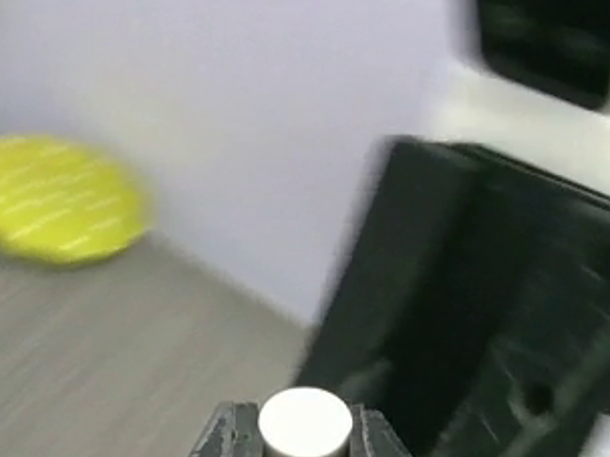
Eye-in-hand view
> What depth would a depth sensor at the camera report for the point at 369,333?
0.181 m
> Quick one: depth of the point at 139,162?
0.858 m
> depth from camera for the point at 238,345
0.771 m
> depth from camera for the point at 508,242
0.176 m
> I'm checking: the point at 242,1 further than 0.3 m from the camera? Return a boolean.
true
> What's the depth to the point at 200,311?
0.789 m
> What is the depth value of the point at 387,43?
0.711 m
